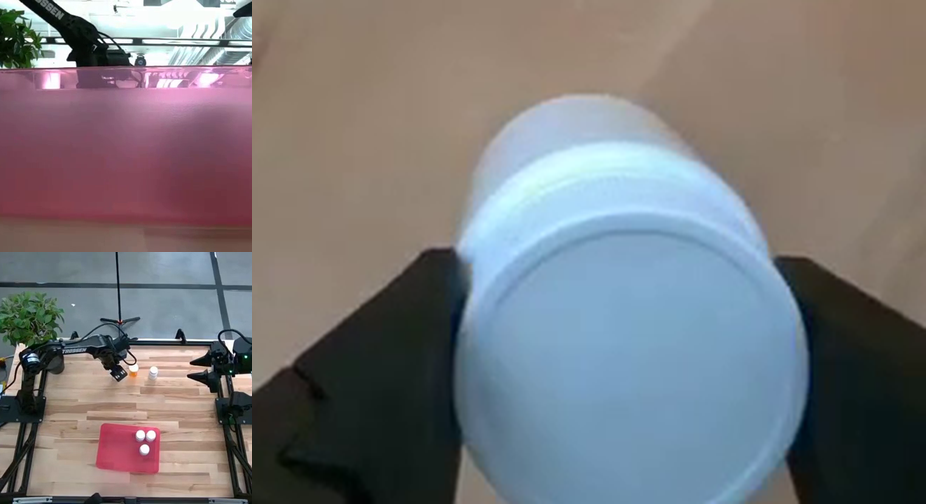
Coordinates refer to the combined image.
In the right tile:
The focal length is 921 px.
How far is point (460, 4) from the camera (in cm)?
15.0
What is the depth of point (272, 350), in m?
0.156
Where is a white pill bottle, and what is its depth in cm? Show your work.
Pixel: (624, 350)
Edge pixels: (463, 315), (803, 323)
Span in pixels = sqrt((803 - 463)^2 + (323 - 315)^2) = 340 px
True span ≈ 3.3 cm
Depth = focal length * true span / span in pixels = 921 * 3.3 / 340 = 8.9 cm
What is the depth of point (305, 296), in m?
0.155
